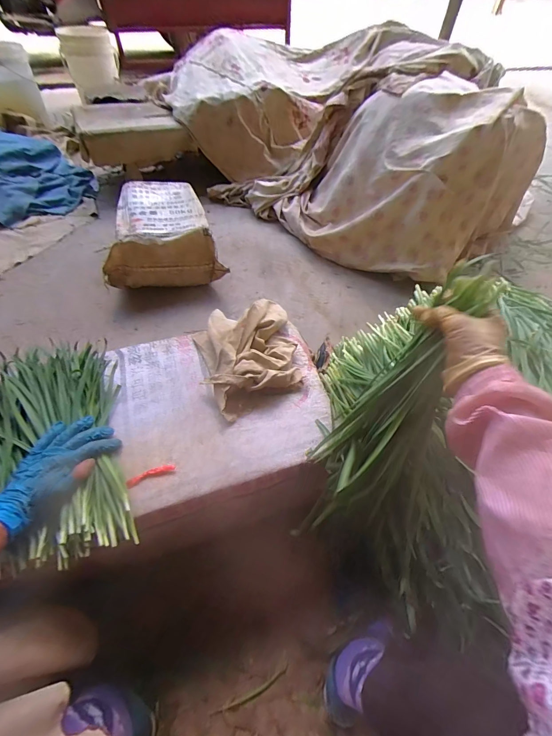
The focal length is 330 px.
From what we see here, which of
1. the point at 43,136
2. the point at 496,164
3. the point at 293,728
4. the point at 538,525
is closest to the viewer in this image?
the point at 538,525

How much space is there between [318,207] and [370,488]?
1.21 meters

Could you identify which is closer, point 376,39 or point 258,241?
point 258,241

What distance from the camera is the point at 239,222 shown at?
57.76 inches

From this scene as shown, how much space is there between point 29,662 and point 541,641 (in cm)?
54.4

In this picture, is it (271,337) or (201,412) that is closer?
(201,412)

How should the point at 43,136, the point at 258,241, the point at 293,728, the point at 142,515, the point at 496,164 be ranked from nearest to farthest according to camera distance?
the point at 142,515
the point at 293,728
the point at 496,164
the point at 258,241
the point at 43,136

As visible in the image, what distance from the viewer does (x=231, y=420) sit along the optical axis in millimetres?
553

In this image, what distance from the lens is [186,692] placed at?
0.53 meters

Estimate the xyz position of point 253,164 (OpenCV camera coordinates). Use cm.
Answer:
(-11.3, -100.8, 162.0)

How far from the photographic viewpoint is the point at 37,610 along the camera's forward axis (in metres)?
0.49

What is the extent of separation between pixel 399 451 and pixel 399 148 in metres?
1.07

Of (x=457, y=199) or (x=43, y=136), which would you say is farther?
(x=43, y=136)

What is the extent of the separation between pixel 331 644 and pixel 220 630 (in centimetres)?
19.7

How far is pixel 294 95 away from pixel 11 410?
5.638ft

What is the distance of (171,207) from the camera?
1.15 m

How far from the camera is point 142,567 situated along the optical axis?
0.60 metres

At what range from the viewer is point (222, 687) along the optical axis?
0.54 meters

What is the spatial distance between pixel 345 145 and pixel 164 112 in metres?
0.94

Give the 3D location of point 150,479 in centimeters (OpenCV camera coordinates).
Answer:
(-18.9, 16.8, 49.4)

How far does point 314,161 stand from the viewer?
1.40 metres

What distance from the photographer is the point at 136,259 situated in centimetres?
102.3

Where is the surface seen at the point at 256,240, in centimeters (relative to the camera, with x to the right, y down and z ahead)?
(-7.9, -51.8, 133.6)
